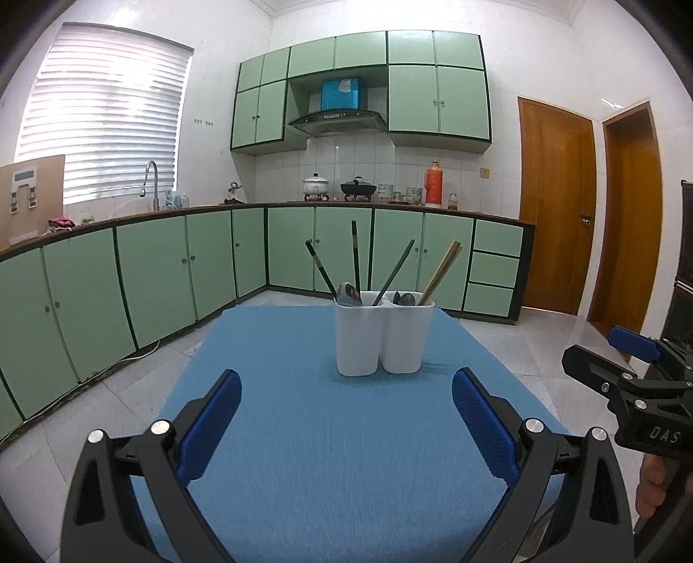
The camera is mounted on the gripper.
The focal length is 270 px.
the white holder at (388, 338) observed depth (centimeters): 39.8
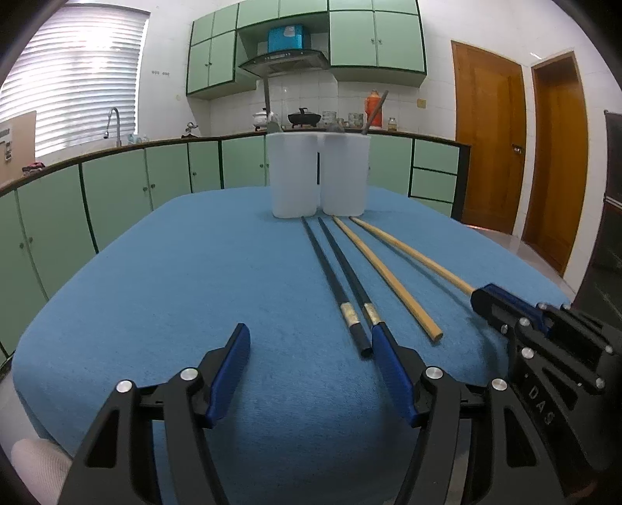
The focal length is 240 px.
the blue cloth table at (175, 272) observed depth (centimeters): 19.1
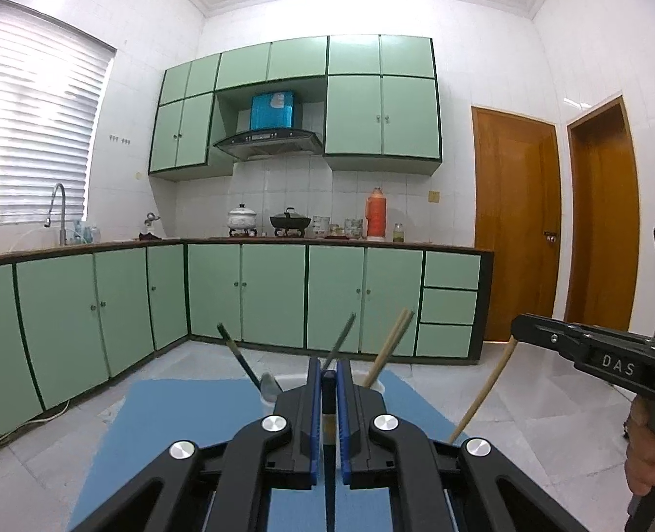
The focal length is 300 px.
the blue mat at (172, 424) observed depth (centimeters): 38.3
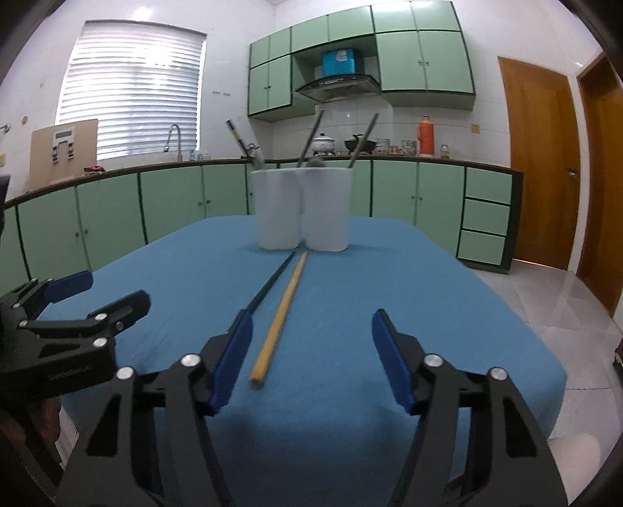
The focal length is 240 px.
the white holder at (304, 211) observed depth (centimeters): 34.9
